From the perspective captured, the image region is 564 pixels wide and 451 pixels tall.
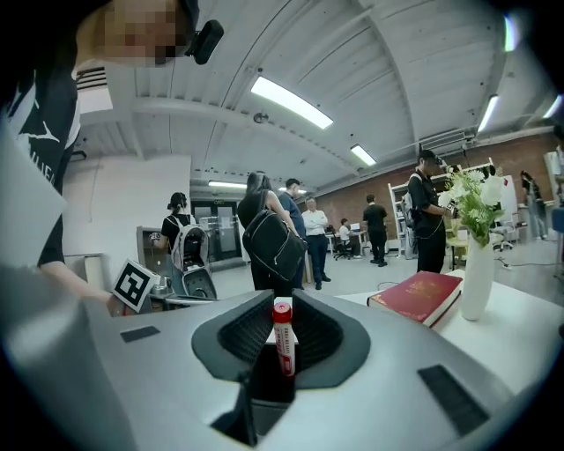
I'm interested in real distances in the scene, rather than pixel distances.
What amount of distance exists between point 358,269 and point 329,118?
2.919 m

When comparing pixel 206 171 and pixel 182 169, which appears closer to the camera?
pixel 182 169

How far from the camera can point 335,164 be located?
3.286 m

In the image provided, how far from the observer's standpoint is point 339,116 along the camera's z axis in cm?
184.3

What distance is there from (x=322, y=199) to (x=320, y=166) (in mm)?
1765

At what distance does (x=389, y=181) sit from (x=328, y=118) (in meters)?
3.309

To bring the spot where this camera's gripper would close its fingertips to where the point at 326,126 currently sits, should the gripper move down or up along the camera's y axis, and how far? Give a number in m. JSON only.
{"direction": "up", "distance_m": 1.493}

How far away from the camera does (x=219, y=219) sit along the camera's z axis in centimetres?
474.9

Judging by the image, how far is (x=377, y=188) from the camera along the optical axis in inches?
144.92

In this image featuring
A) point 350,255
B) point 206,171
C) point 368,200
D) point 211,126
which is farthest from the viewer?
point 350,255

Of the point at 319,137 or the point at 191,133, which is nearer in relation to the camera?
the point at 191,133

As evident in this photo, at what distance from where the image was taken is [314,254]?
231.2 cm

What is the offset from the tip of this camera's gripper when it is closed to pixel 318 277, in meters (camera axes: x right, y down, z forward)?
(0.634, 0.882, 2.087)

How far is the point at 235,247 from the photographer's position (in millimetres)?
5035

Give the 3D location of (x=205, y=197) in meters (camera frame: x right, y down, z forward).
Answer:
(-2.645, -0.923, 4.157)

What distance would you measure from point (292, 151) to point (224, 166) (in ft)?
5.605

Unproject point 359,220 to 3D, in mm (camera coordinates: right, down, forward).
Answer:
(2620, -134, 4198)

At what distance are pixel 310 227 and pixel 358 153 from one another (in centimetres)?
190.6

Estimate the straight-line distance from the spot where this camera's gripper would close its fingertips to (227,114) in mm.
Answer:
2254

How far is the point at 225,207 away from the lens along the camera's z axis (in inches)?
190.99

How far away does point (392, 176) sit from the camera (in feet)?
10.832

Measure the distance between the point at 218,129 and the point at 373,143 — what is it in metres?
3.351

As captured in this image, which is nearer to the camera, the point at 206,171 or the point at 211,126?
the point at 211,126

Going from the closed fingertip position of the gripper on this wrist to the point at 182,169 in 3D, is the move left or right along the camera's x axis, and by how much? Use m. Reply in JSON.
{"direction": "left", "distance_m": 1.965}

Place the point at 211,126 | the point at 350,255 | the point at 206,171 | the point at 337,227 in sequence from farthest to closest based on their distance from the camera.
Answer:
the point at 337,227 > the point at 350,255 > the point at 206,171 > the point at 211,126

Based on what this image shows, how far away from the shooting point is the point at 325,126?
163.5cm

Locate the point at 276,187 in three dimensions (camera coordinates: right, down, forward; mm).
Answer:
(-220, -1275, 4425)
